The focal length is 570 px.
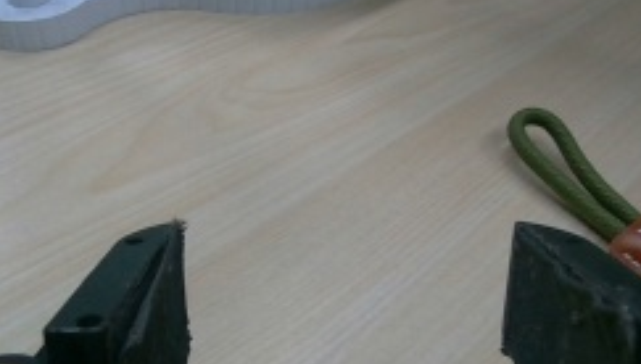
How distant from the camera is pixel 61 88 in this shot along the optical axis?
9.83 inches

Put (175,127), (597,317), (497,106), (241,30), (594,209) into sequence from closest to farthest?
(597,317), (594,209), (175,127), (497,106), (241,30)

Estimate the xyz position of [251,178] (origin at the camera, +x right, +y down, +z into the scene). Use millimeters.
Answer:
(-26, -1, 218)

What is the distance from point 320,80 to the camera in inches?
10.80

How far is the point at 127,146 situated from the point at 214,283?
0.254 ft

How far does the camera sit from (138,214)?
7.82 inches

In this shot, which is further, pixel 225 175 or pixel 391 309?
pixel 225 175

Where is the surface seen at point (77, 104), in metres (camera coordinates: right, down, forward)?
(-0.103, -0.033, 0.242)

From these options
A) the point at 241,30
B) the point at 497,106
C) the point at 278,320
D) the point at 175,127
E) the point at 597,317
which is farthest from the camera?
the point at 241,30

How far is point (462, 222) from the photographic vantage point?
212 mm

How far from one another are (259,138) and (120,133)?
0.186 ft

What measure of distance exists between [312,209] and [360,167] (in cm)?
3.2

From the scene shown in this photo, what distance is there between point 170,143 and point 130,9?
0.112 m

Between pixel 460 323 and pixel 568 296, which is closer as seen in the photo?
pixel 568 296

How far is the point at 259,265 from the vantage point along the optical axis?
0.615 ft

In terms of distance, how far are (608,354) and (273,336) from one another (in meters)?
0.111

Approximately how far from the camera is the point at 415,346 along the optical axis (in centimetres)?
17.0

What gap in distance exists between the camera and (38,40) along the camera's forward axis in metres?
0.269

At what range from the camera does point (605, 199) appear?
0.698 ft

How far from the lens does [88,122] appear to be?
234 mm

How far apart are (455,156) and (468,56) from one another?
8.7 cm

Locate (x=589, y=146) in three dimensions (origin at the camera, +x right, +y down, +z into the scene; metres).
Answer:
(0.118, -0.015, 0.256)
